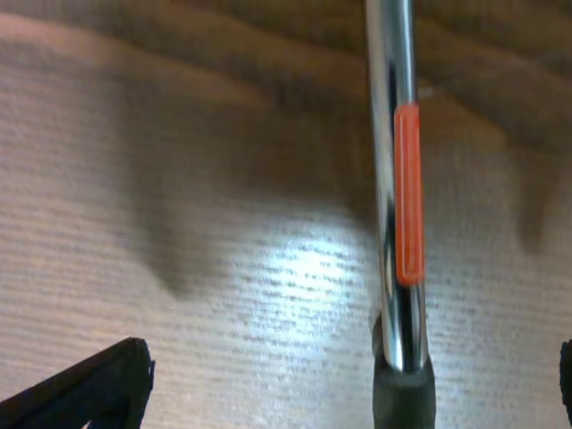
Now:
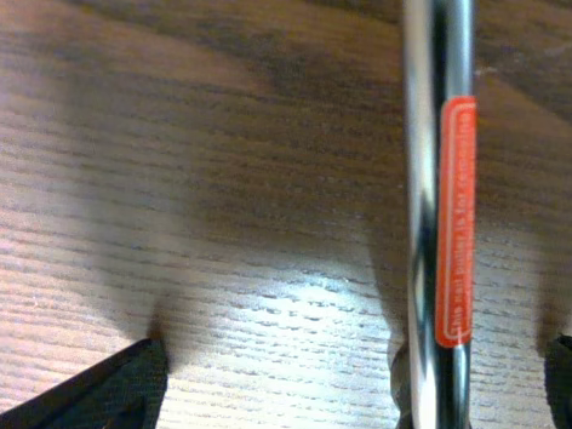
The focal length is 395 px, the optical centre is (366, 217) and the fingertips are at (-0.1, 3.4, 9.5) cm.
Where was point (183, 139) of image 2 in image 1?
[211, 144]
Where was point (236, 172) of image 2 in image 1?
[249, 168]
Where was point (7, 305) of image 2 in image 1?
[58, 282]
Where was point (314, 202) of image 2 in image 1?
[309, 191]
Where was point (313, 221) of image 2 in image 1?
[309, 206]
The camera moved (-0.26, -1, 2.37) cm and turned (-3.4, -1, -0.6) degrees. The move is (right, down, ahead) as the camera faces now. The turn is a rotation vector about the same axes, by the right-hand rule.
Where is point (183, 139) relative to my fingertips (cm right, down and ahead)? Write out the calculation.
Match in image 1: (211, 144)
Lens distortion: small
Corrected for the turn = (211, 144) rotated by (3.4, 1, 0.6) degrees = (218, 118)
Shift in x = 218 - 183 = 35 px
Pixels from centre = 218 - 366 = -148 px
Depth = (focal length * move right - pixels from centre * move ahead) / shift = (395 * (-0.26) - (-148) * 2.37) / 35 = (-102.7 - (-350.76)) / 35 = 248.06 / 35 = 7.1 cm
Right of the camera = (x - centre x) * depth / focal length = (183 - 366) * 7.1 / 395 = -3.3 cm
Down from the camera = (y - centre y) * depth / focal length = (139 - 217) * 7.1 / 395 = -1.4 cm
From the fingertips = (right, down, depth) - fingertips = (-3.3, -1.4, 7.1) - (-0.1, 3.4, 9.5) = (-3.2, -4.8, -2.4) cm
Between the fingers? no
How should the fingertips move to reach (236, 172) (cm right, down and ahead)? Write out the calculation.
Match in image 1: (249, 168)
Lens distortion: small
Corrected for the turn = (249, 168) rotated by (3.4, 1, 0.6) degrees = (256, 143)
Shift in y = 143 - 172 = -29 px
Pixels from centre = 143 - 217 = -74 px
Depth = (focal length * move down - pixels from centre * move ahead) / shift = (395 * (-1) - (-74) * 2.37) / (-29) = (-395 - (-175.38)) / (-29) = -219.62 / (-29) = 7.6 cm
Right of the camera = (x - centre x) * depth / focal length = (236 - 366) * 7.6 / 395 = -2.5 cm
Down from the camera = (y - centre y) * depth / focal length = (172 - 217) * 7.6 / 395 = -0.9 cm
From the fingertips = (right, down, depth) - fingertips = (-2.5, -0.9, 7.6) - (-0.1, 3.4, 9.5) = (-2.4, -4.3, -1.9) cm
Between the fingers? no
